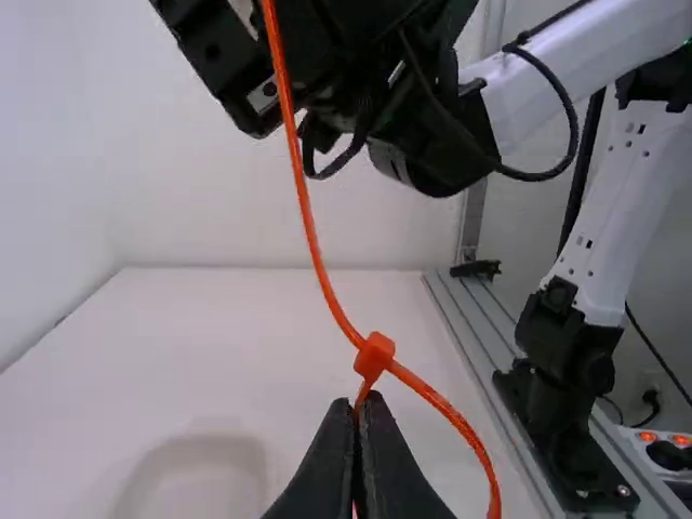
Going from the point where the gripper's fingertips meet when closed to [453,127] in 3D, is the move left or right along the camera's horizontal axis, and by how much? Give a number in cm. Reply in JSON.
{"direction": "right", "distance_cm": 5.8}

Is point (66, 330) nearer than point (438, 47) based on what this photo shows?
No

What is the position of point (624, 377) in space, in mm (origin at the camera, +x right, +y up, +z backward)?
(754, -320, -1172)

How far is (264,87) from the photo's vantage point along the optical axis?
176 mm

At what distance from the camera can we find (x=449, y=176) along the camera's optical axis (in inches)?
10.40

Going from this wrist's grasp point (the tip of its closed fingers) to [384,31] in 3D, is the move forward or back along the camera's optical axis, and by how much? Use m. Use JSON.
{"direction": "forward", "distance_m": 0.067}

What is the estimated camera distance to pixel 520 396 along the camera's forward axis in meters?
0.513

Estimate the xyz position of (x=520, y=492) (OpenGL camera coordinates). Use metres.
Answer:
(0.174, -0.241, -0.440)

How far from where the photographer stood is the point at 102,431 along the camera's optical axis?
1.620 feet

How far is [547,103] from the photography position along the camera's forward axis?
288mm

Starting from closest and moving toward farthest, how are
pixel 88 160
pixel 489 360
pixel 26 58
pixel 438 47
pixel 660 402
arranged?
1. pixel 438 47
2. pixel 489 360
3. pixel 26 58
4. pixel 88 160
5. pixel 660 402

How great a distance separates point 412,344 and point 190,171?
59.1cm

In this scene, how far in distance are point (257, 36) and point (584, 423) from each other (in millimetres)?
469

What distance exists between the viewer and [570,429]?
0.442 meters

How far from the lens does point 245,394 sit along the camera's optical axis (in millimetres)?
566

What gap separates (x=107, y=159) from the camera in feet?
2.883

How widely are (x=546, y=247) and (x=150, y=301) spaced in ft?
2.792

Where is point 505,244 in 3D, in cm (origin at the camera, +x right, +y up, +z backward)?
(33.9, 4.2, -95.3)

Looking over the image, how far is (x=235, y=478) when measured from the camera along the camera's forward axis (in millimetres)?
435

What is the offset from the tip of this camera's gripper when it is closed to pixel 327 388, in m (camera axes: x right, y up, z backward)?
(-0.040, -0.139, -0.490)

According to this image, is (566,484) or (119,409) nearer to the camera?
(566,484)

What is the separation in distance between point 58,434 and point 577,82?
630 mm

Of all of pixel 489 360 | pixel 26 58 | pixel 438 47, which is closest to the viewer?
pixel 438 47

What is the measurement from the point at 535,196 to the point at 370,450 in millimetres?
958

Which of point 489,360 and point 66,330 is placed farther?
point 66,330

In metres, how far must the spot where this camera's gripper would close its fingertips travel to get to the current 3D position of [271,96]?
0.135

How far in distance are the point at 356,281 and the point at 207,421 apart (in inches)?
19.84
